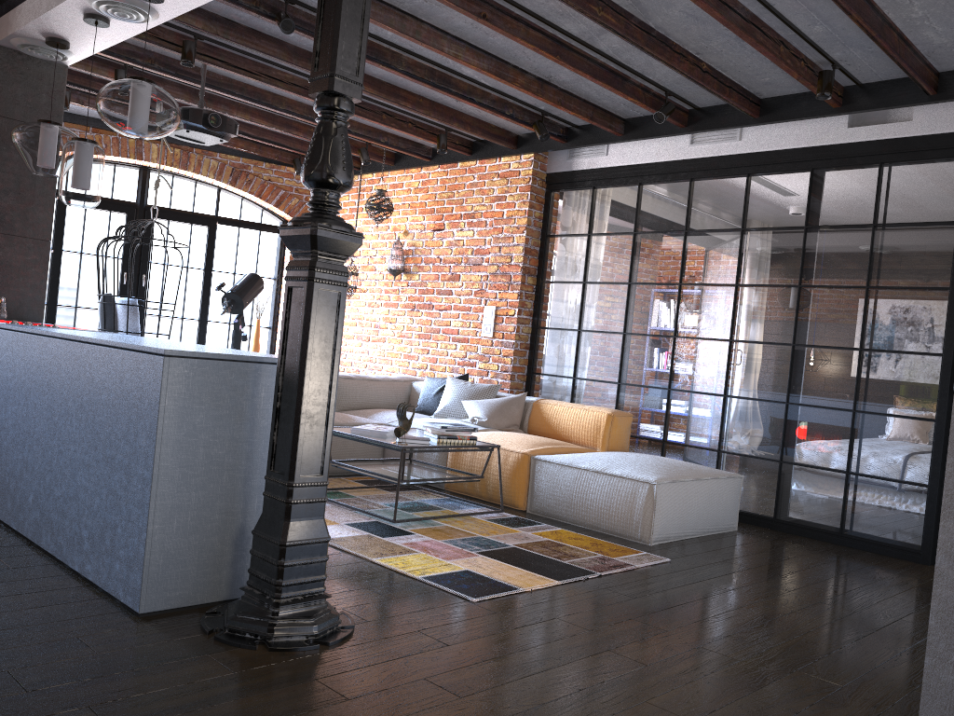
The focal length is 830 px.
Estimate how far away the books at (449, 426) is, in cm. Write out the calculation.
Opposite edges: (423, 424), (476, 427)
Real size ≈ 30.8 cm
Apparent size = sqrt((476 - 423)^2 + (427 - 424)^2) = 53 px
Depth = focal length * real size / apparent size = 830 * 30.8 / 53 = 482.3 cm
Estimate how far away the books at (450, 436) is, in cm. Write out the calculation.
Opposite edges: (424, 435), (476, 437)
Real size ≈ 29.5 cm
Apparent size = sqrt((476 - 424)^2 + (437 - 435)^2) = 52 px
Depth = focal length * real size / apparent size = 830 * 29.5 / 52 = 470.9 cm
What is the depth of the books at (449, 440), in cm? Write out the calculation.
Opposite edges: (429, 440), (477, 441)
Real size ≈ 27.5 cm
Apparent size = sqrt((477 - 429)^2 + (441 - 440)^2) = 48 px
Depth = focal length * real size / apparent size = 830 * 27.5 / 48 = 475.5 cm
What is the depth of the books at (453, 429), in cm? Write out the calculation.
Opposite edges: (423, 429), (476, 428)
Real size ≈ 30.4 cm
Apparent size = sqrt((476 - 423)^2 + (429 - 428)^2) = 53 px
Depth = focal length * real size / apparent size = 830 * 30.4 / 53 = 476.1 cm
